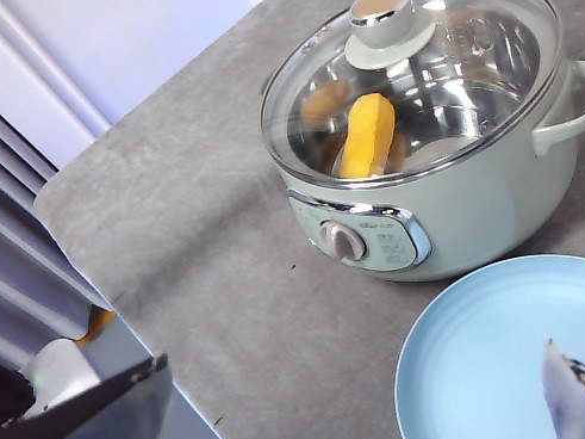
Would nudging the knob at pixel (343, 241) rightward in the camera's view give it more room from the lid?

no

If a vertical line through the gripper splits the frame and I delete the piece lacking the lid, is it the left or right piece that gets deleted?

left

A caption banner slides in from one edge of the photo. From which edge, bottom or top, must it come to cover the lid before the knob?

top

